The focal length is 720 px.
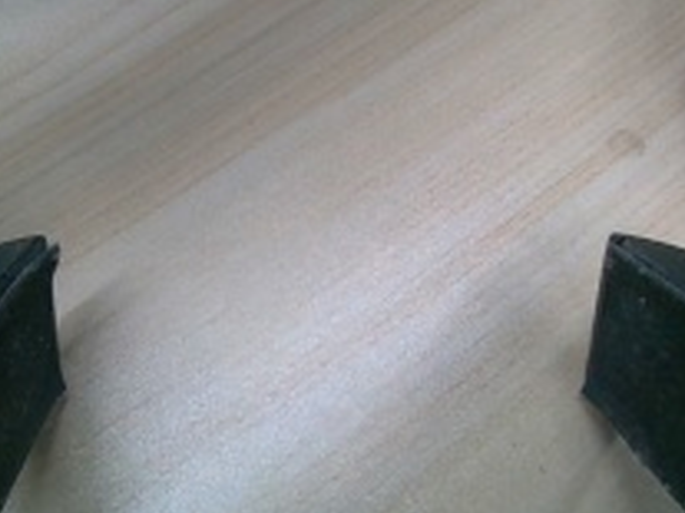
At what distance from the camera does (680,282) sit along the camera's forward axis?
0.258 ft

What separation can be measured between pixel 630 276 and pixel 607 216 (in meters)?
0.04

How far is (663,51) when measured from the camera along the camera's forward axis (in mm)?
140

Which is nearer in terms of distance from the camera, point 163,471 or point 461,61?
point 163,471

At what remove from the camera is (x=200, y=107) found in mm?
125

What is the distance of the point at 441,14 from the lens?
0.461 ft

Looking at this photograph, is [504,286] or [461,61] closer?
[504,286]

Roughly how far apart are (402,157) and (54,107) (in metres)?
0.06

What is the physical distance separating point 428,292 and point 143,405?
46mm

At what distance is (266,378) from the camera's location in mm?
105

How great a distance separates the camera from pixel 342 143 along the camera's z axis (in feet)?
0.41

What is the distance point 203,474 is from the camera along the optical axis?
98 millimetres

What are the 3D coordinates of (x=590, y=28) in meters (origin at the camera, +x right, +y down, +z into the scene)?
(0.047, -0.044, 0.141)

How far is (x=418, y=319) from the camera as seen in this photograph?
0.11m

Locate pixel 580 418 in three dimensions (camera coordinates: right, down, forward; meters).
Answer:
(0.033, 0.023, 0.106)

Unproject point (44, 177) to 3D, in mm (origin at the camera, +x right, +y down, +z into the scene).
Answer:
(-50, -13, 115)

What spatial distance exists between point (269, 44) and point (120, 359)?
6.6cm

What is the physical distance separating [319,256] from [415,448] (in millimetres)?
32

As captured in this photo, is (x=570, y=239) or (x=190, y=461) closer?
(x=190, y=461)

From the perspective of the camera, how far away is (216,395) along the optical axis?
103mm
